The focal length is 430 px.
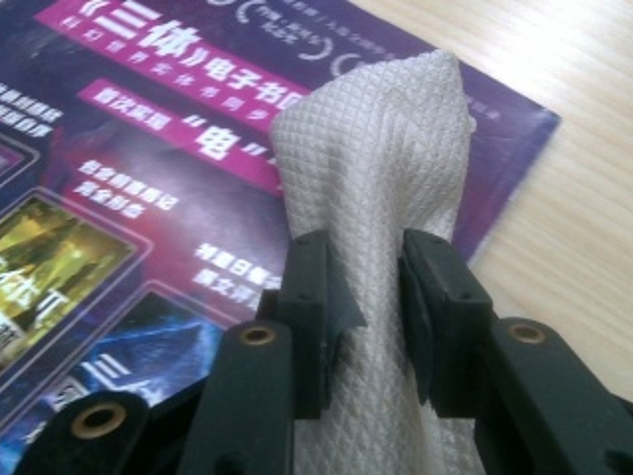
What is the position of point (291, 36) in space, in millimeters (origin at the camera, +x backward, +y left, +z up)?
(-157, 9, 74)

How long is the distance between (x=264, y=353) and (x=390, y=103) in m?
0.064

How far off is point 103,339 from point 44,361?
14 mm

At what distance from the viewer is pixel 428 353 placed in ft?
0.240

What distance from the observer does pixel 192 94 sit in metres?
0.143

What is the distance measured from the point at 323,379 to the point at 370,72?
0.227 feet

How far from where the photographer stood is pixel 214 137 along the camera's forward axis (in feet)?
0.445

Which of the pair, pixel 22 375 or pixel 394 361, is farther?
pixel 22 375

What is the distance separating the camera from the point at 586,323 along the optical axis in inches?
4.81

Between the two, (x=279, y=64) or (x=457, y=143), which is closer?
(x=457, y=143)

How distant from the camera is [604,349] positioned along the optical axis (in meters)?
0.119

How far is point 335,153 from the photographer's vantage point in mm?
94

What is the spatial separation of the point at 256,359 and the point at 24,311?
0.264ft

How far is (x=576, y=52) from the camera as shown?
0.577 ft

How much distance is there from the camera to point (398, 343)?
0.082m

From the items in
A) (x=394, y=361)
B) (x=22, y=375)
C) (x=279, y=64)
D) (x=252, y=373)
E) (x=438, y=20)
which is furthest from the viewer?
(x=438, y=20)

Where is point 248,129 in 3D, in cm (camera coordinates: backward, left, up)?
(-13.8, 2.2, 3.4)

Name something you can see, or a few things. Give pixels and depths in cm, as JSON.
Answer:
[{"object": "cover", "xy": [56, 198], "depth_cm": 12.4}, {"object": "cloth", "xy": [372, 169], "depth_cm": 9.1}]
